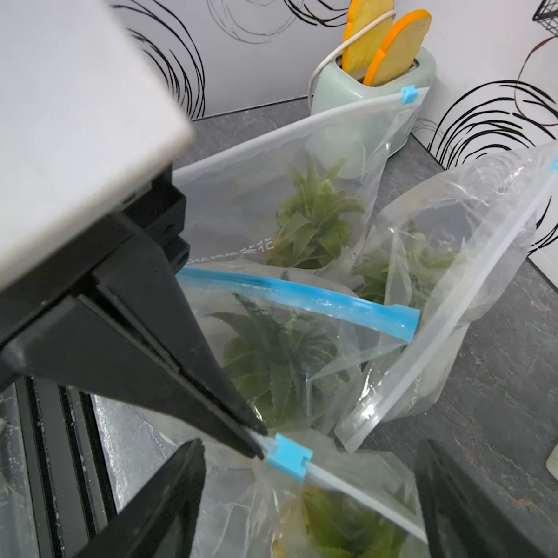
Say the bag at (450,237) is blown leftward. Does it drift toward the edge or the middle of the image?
The middle
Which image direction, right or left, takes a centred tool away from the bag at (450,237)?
Left
